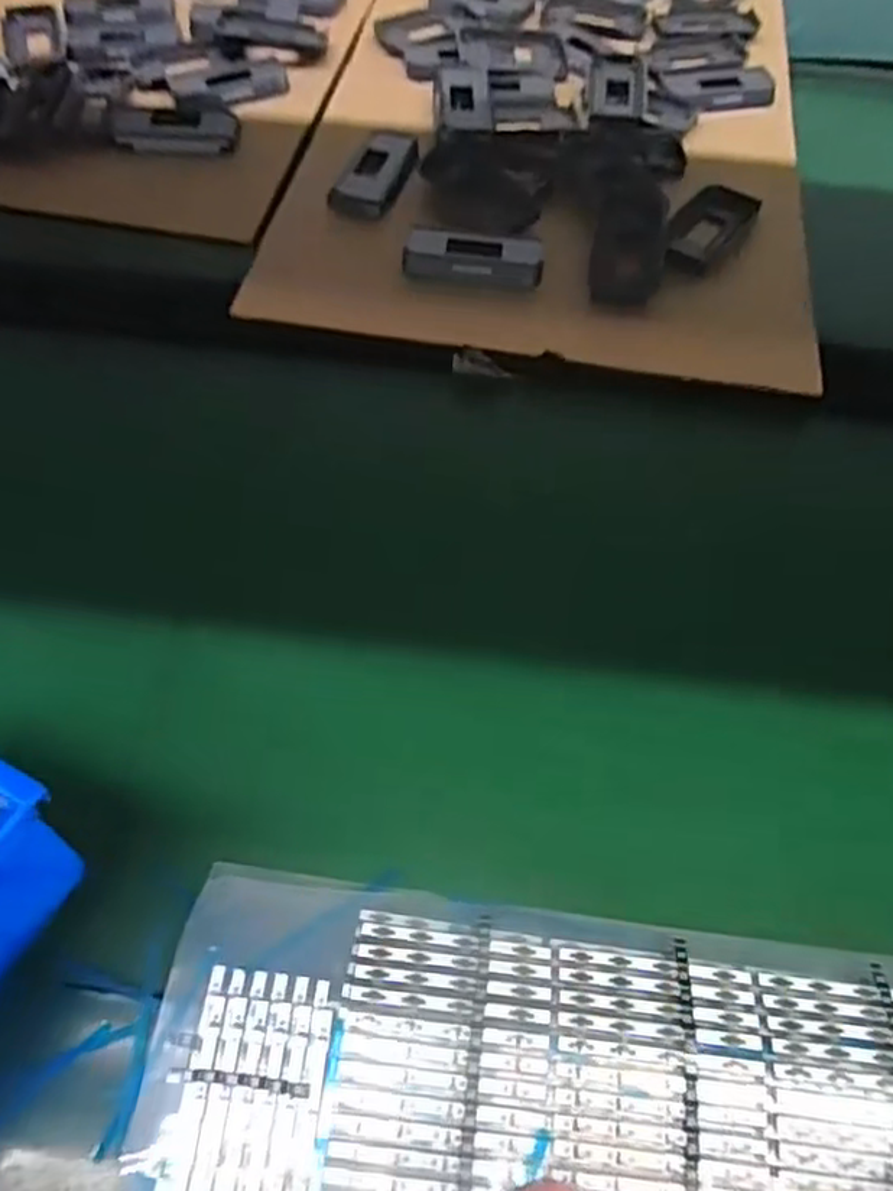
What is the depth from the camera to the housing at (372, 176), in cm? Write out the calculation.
Edges: (407, 135), (346, 216)
Actual span across the line of sight: about 6.0 cm
Span in the image = sqrt((407 - 346)^2 + (216 - 135)^2) = 101 px
Focal length: about 860 px
Depth = focal length * actual span / span in the image = 860 * 6.0 / 101 = 51.1 cm
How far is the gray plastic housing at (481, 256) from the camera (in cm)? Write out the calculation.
Edges: (402, 254), (543, 266)
Actual span across the line of sight: about 7.7 cm
Span in the image = sqrt((543 - 402)^2 + (266 - 254)^2) = 142 px
Depth = focal length * actual span / span in the image = 860 * 7.7 / 142 = 46.6 cm
